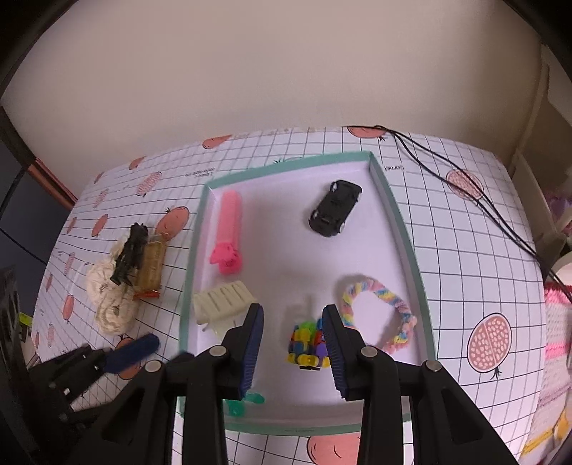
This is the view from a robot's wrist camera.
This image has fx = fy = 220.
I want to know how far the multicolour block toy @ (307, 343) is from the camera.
~6.3 in

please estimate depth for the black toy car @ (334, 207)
~8.8 in

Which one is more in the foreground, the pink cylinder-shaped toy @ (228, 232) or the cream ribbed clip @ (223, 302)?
The cream ribbed clip

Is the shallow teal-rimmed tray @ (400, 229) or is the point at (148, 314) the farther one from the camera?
The point at (148, 314)

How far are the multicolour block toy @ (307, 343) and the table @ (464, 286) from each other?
~7.0 in

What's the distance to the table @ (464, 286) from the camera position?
~7.0 in

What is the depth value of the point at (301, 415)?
~6.3 in

